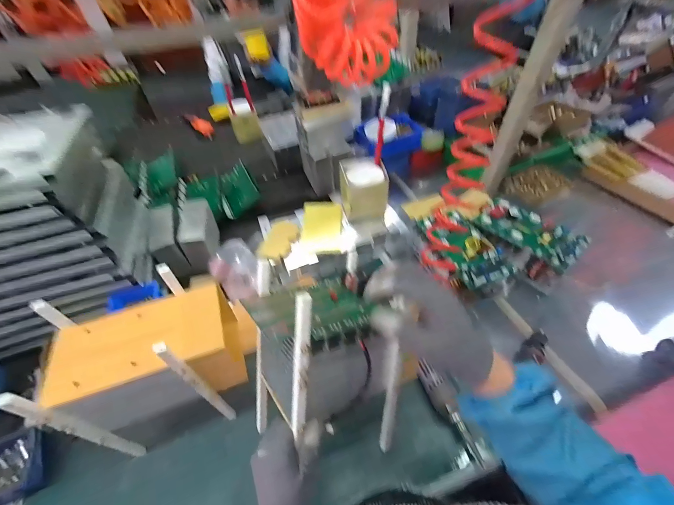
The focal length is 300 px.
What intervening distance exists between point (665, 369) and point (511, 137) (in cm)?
59.9

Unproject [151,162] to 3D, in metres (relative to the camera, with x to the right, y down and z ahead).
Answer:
(-0.697, -0.337, 1.135)

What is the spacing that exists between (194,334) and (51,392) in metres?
0.170

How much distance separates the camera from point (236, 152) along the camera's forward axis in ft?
4.856

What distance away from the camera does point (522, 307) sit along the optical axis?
71.3cm

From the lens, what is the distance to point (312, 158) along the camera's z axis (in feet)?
2.997

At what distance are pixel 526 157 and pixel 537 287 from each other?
475 millimetres

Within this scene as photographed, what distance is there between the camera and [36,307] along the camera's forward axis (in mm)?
403

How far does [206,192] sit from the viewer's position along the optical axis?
100.7cm

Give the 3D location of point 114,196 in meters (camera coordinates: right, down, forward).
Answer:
(-0.466, -0.118, 0.632)

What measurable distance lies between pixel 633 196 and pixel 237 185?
1.242 metres

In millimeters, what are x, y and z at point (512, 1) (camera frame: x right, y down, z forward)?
(231, -331, 398)

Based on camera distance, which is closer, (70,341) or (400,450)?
(70,341)

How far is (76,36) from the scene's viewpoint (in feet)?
2.660

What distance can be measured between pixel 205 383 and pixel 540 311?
70.1 centimetres

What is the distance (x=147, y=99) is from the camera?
2.006m

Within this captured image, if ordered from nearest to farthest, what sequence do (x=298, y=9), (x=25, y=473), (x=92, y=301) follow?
(x=298, y=9) → (x=25, y=473) → (x=92, y=301)

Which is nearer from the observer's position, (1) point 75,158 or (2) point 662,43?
(1) point 75,158

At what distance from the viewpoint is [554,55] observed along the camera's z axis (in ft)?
2.100

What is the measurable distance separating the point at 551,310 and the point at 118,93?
5.992 feet

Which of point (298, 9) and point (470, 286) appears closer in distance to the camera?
point (298, 9)

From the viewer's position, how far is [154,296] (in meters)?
0.639

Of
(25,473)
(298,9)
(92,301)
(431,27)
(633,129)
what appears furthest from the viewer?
(633,129)
